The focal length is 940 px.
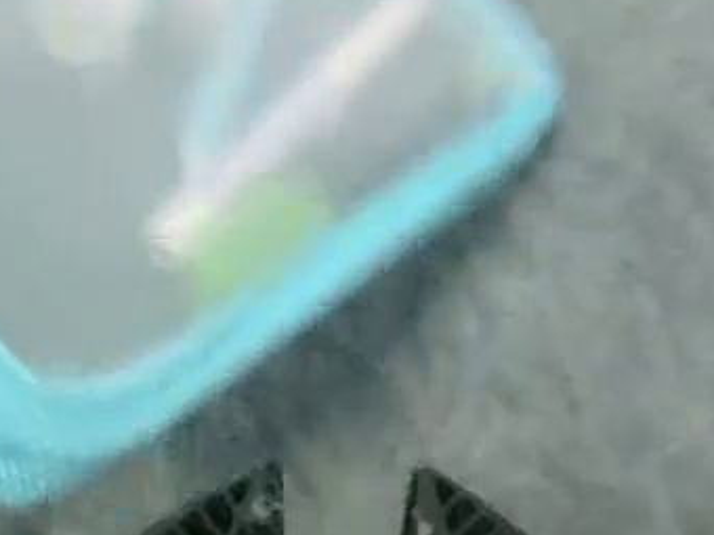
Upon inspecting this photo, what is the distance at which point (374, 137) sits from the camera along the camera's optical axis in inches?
9.70

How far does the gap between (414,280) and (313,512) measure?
0.222 feet

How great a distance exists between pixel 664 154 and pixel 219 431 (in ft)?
0.527

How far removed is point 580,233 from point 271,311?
120 millimetres

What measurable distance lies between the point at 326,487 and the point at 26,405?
9.8 centimetres

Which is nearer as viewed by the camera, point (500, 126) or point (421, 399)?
point (421, 399)

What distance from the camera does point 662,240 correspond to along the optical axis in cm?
27.3

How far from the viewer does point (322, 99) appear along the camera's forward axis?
24.8cm

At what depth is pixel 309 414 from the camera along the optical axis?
224mm

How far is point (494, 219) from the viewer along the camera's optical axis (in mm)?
262

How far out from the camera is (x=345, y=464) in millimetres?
220

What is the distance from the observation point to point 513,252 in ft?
0.849

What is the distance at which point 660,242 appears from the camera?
27.2 cm

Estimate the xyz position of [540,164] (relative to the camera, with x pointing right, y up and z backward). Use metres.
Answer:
(0.053, 0.030, -0.275)

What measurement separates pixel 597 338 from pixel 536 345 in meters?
0.018

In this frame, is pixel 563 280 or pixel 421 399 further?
pixel 563 280

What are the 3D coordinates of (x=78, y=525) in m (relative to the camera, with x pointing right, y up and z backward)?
(-0.060, -0.055, -0.201)

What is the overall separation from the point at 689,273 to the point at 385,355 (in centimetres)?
9.7

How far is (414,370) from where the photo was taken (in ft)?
0.774

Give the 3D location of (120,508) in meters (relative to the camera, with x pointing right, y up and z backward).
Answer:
(-0.052, -0.053, -0.204)
